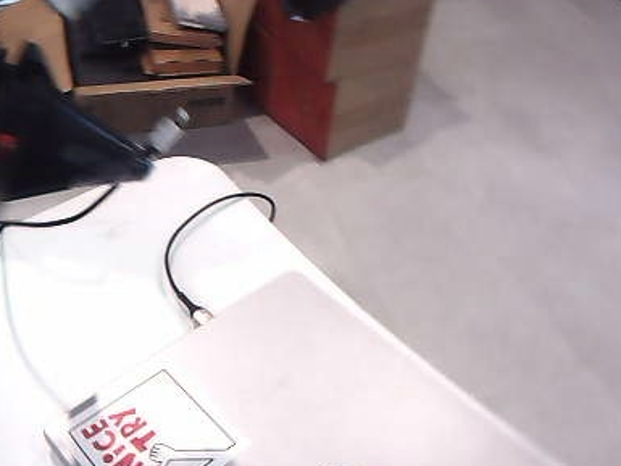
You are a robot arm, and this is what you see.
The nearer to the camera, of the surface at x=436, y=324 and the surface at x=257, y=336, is the surface at x=257, y=336.
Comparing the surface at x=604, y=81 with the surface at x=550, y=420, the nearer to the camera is the surface at x=550, y=420.
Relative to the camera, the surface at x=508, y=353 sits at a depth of 1.5 m.
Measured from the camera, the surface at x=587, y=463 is 1.3 m away.
